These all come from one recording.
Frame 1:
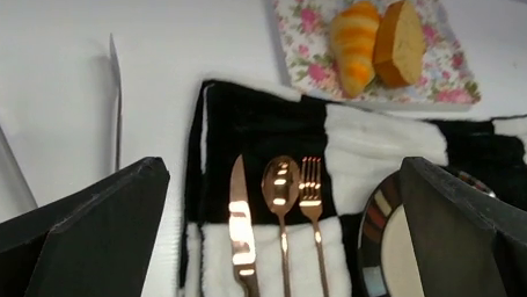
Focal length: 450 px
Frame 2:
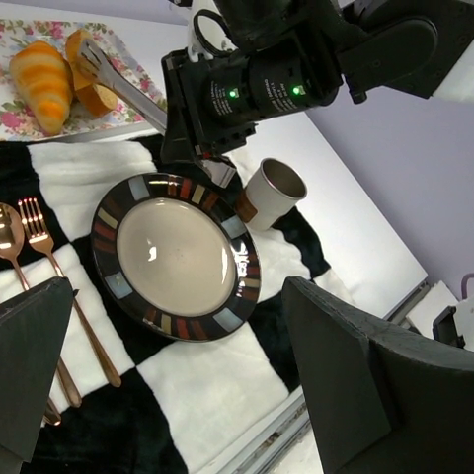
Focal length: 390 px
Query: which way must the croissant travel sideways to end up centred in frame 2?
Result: right
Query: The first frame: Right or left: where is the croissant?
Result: right
